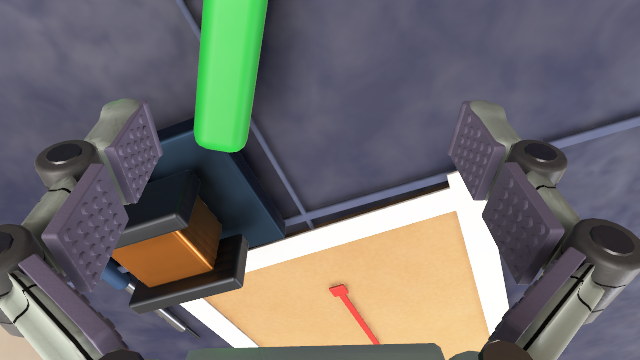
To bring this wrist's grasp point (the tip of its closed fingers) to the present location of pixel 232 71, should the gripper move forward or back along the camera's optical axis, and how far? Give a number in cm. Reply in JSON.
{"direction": "forward", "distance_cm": 8.2}

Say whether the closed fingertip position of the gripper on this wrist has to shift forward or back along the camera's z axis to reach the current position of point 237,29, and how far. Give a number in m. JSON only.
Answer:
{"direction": "forward", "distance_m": 0.071}

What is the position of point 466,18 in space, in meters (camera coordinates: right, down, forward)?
(0.095, -0.105, 0.251)

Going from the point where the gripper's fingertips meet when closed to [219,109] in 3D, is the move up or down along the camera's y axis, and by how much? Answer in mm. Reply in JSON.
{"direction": "up", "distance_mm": 23}

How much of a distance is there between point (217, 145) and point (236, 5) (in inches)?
3.27

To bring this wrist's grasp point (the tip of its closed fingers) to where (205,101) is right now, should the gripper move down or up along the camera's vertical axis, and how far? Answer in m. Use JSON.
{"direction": "up", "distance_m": 0.027}

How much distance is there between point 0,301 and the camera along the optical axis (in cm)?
7.9

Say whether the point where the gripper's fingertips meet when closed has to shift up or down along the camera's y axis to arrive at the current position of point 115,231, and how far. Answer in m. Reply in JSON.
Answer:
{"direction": "down", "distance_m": 0.034}

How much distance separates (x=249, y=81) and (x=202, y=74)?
2.7 cm

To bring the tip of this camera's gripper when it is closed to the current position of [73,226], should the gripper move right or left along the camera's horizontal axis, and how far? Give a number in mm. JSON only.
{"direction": "left", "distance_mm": 53}

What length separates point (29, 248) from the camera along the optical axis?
0.081 metres

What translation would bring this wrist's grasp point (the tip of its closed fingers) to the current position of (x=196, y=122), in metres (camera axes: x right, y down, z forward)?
(-0.071, -0.016, 0.099)

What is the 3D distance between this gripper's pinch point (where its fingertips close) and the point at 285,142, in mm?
173

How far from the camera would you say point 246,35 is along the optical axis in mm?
212

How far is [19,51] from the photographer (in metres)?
0.254

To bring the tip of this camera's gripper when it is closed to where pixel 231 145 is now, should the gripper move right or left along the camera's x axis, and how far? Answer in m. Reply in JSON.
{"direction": "left", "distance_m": 0.051}

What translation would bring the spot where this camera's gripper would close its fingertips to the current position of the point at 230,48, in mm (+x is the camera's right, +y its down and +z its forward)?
(-45, -53, 75)

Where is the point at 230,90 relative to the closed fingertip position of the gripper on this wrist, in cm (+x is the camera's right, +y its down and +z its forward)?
(-4.8, -3.3, 8.7)

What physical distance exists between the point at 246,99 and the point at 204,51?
0.035 meters

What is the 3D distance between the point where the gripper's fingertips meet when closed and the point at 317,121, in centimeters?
16.2
